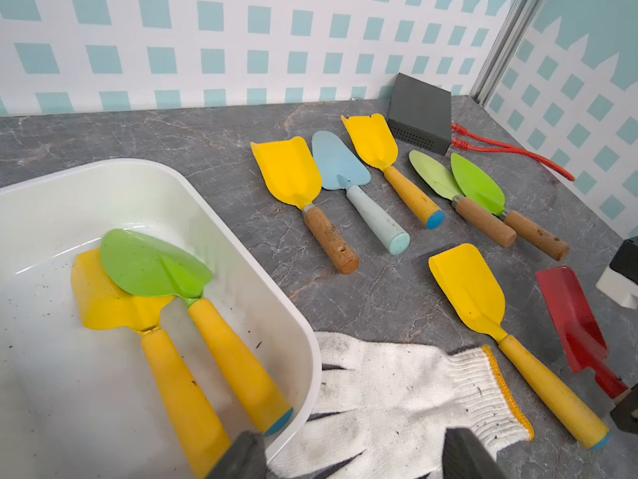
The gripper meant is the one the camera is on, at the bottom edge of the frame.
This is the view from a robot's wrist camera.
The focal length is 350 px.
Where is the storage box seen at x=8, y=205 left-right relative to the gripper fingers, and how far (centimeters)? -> 23.6 cm to the left
